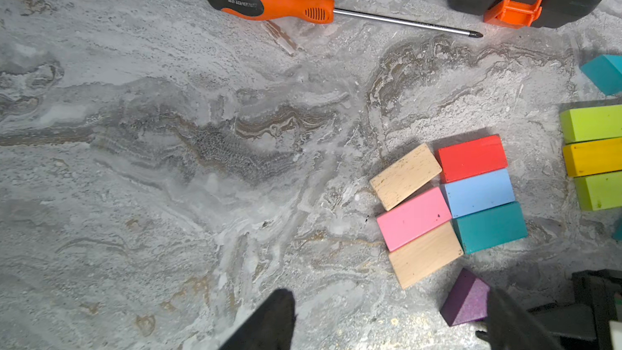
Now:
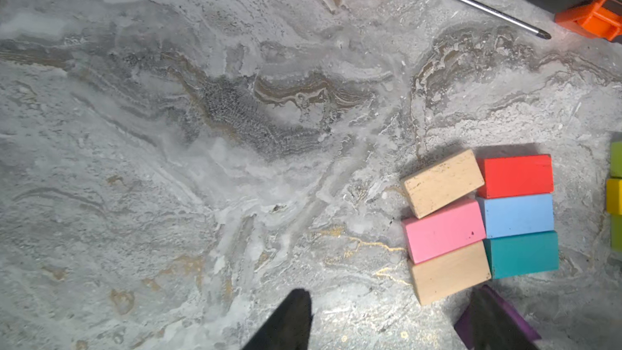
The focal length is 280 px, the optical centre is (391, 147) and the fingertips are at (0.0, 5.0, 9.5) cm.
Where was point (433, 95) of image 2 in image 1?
[387, 104]
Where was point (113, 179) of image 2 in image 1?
[130, 222]
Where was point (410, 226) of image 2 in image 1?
[380, 219]
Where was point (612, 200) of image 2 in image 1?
[570, 165]
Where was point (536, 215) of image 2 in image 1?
[496, 190]
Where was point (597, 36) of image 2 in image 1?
[522, 25]
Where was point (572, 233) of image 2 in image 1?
[538, 202]
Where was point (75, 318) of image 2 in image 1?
[108, 345]
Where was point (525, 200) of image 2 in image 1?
[482, 178]
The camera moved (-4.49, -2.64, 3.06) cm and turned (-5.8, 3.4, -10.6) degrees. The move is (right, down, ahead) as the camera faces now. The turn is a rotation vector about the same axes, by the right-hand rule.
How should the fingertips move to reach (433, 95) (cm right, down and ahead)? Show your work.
Same point in image 1: (387, 104)
Lens distortion: small
Corrected for the turn = (387, 104) rotated by (5.8, -3.4, 10.6) degrees = (381, 73)
Disparity in x = 381 - 433 = -52 px
Pixels from centre = 381 - 391 = -10 px
Depth = (focal length · move right - pixels from centre · move ahead) / disparity = (280 · (-4.49) - (-10) · 3.06) / (-52) = (-1257.2 - (-30.6)) / (-52) = -1226.6 / (-52) = 23.6 cm
Right of the camera ≈ 3.5 cm
Down from the camera ≈ -4.1 cm
From the fingertips = (right, down, depth) - fingertips = (3.5, -4.1, 23.6) - (0.0, 5.0, 9.5) = (3.5, -9.1, 14.1) cm
Would closing now pinch that exact spot? no
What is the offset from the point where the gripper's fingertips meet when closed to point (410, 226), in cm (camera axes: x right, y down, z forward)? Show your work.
Same point in image 1: (380, 219)
Lens distortion: small
Corrected for the turn = (380, 219) rotated by (5.8, -3.4, 10.6) degrees = (353, 185)
Disparity in x = 353 - 410 = -57 px
Pixels from centre = 353 - 391 = -38 px
Depth = (focal length · move right - pixels from centre · move ahead) / disparity = (280 · (-4.49) - (-38) · 3.06) / (-57) = (-1257.2 - (-116.28)) / (-57) = -1140.92 / (-57) = 20.0 cm
Right of the camera ≈ 1.3 cm
Down from the camera ≈ 5.3 cm
From the fingertips = (right, down, depth) - fingertips = (1.3, 5.3, 20.0) - (0.0, 5.0, 9.5) = (1.3, 0.3, 10.5) cm
Would closing now pinch that exact spot? no
